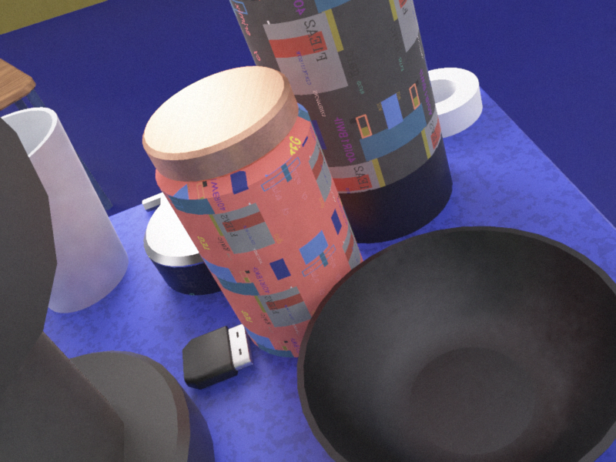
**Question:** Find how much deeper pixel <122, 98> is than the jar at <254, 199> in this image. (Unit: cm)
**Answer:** 237

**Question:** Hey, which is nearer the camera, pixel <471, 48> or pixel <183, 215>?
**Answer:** pixel <183, 215>

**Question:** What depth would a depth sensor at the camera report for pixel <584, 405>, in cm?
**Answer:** 24

